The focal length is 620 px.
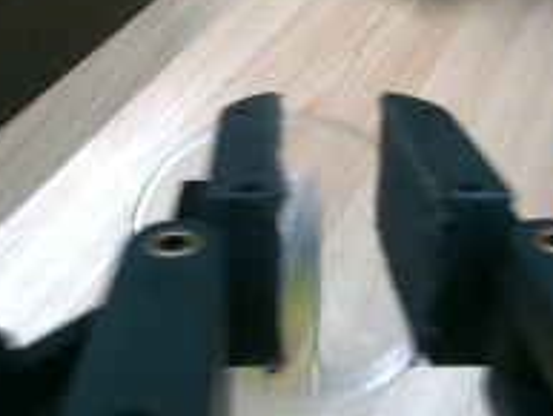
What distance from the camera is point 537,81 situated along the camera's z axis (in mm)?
312

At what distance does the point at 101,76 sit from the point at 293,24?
0.101m

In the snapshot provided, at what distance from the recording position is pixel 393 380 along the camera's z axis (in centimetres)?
22.0

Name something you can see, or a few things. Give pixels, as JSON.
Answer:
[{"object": "small yellowish packet", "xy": [299, 296]}, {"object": "small clear glass cup", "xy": [345, 362]}]

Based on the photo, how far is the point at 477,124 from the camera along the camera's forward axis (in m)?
0.291

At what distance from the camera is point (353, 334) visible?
224mm

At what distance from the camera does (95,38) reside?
28.3cm

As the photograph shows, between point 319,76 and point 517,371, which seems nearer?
point 517,371

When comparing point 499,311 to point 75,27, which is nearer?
point 499,311

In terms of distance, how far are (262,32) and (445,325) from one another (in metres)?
0.244

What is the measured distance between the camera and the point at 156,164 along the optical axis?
25.7 centimetres

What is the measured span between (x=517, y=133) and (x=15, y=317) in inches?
8.97

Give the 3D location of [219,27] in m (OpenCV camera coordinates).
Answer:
(-0.029, -0.090, 0.306)

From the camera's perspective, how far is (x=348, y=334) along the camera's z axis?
224 millimetres

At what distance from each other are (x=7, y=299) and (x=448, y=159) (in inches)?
7.04

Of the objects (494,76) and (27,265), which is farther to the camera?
(494,76)

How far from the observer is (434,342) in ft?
0.300

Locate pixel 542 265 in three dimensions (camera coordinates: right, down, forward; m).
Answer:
(0.031, 0.007, 0.073)
